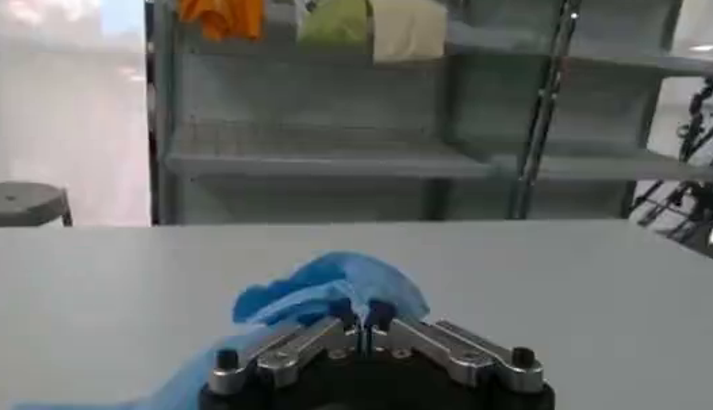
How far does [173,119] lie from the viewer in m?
1.33

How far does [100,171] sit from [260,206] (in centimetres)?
59.0

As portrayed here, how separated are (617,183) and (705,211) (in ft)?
1.42

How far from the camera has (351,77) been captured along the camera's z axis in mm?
1464

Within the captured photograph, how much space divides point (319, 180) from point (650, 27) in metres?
1.42

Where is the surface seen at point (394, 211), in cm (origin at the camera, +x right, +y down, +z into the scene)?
(13.6, 2.4, 164.6)

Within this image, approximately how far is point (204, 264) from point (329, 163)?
0.70m

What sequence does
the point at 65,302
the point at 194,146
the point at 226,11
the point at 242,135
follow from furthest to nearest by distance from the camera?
the point at 242,135
the point at 194,146
the point at 226,11
the point at 65,302

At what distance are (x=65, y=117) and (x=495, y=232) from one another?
1443mm

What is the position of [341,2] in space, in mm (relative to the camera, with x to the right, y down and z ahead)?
(-35, -472, 1031)

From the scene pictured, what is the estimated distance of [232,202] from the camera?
145.9 centimetres

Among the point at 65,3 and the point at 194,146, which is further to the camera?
the point at 65,3

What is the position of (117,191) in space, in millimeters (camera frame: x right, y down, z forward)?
(-860, -49, 1556)

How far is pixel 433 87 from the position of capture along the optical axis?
1561mm

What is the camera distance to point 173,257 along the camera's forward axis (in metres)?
0.49

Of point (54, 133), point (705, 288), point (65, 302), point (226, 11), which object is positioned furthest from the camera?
point (54, 133)

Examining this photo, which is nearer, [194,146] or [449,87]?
[194,146]

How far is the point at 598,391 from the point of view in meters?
0.37

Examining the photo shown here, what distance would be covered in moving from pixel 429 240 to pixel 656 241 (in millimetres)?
386

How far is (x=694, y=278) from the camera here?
1.989 ft

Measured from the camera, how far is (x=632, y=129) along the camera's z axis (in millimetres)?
1917

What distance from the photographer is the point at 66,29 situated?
1348mm

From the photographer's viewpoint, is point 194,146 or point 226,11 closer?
point 226,11
